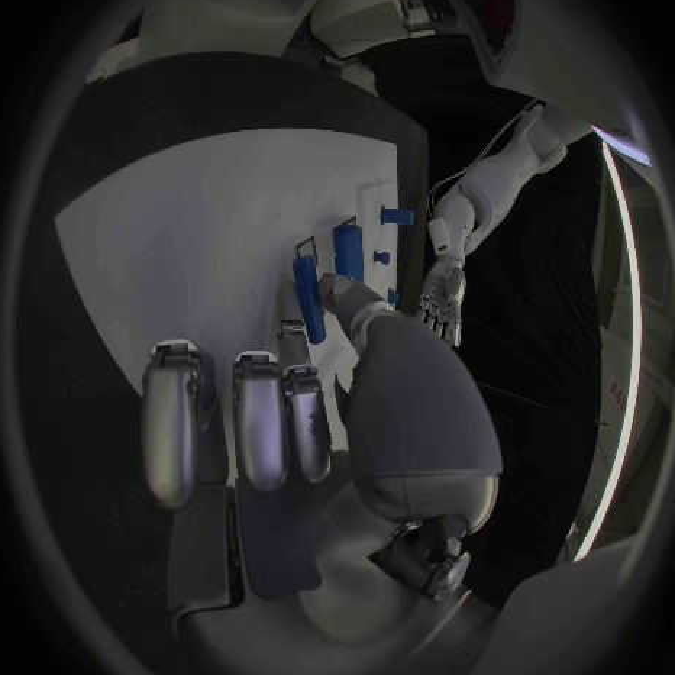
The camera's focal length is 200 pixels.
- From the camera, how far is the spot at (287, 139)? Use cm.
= 10.8
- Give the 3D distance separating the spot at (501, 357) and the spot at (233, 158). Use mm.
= 1076
